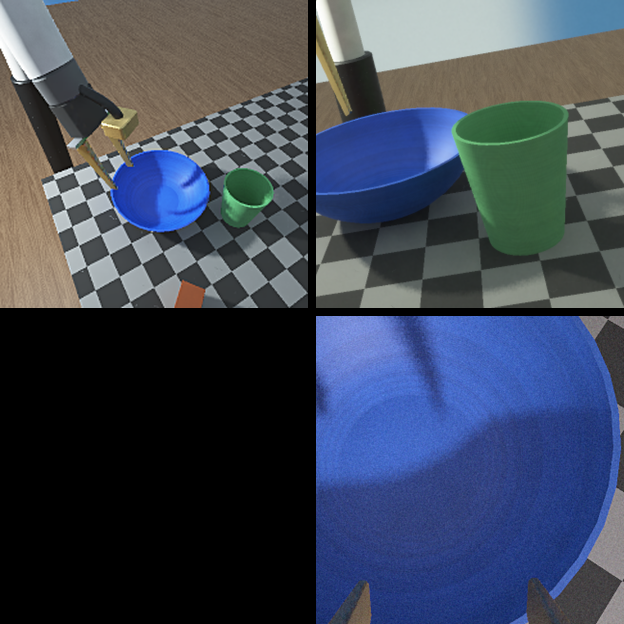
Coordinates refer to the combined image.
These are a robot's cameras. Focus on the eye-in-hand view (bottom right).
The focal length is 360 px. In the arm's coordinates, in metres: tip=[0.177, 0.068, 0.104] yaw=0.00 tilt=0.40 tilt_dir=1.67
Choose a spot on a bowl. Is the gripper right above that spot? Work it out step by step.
Bowl: at (398, 445)
Where the gripper would land: (452, 586)
Gap right in the picture ≈ -0.030 m
Gap up in the picture ≈ 0.075 m
Picture right, in the arm's axes = (cos(yaw), sin(yaw)) = (cos(0.00), sin(0.00)) = (1.000, 0.000)
Picture up, in the arm's axes = (-sin(yaw), cos(yaw)) = (0.000, 1.000)
Move = gap right * picture right + gap up * picture up = -0.030 * (1.000, 0.000) + 0.075 * (0.000, 1.000) = (-0.030, 0.075) m
New position = tip + move = (0.177, 0.068) + (-0.030, 0.075) = (0.147, 0.143) m
Length of the move = sqrt((-0.030)^2 + 0.075^2) = 0.081 m
Lined up (within 0.02 m)? 0.081 >= 0.02, so no
